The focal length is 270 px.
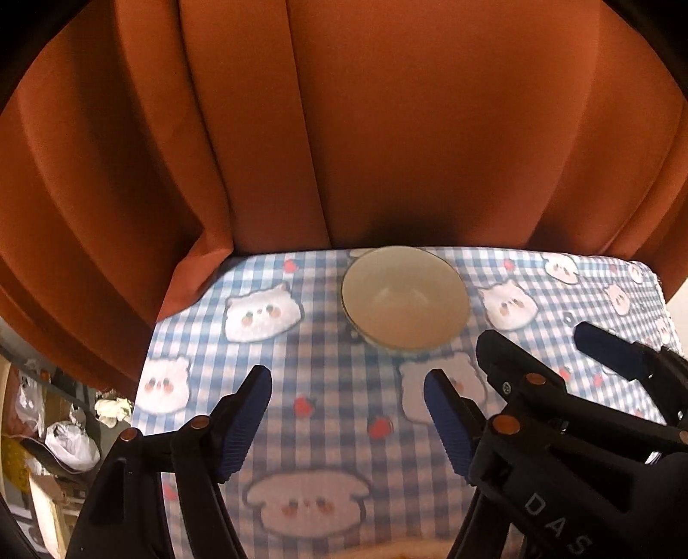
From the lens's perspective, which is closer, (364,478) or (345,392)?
(364,478)

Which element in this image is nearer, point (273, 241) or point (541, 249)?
point (273, 241)

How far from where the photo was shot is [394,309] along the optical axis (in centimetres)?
28.5

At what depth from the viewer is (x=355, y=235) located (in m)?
0.36

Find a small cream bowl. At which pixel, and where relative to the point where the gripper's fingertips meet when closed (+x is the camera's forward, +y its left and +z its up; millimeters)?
(404,296), offset (159, -64, 39)

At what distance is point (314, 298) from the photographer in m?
0.33

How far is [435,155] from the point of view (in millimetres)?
253

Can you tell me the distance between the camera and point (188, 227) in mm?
368

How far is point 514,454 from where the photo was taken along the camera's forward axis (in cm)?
4.5

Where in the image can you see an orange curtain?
(387, 128)

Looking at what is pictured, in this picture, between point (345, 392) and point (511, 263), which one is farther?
point (511, 263)

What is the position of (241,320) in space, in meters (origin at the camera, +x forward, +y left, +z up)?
(0.309, 0.131, -0.025)

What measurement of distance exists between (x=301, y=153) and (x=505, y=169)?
0.25 metres

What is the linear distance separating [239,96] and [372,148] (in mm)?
145

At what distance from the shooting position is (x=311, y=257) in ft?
1.19

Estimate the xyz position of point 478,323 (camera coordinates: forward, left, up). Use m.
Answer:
(0.306, -0.167, -0.029)

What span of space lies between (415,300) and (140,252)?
1.272 feet

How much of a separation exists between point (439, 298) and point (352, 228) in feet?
0.51

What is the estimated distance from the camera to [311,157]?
0.800 feet

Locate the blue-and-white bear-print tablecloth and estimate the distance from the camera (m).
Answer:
[326, 434], 0.234 m
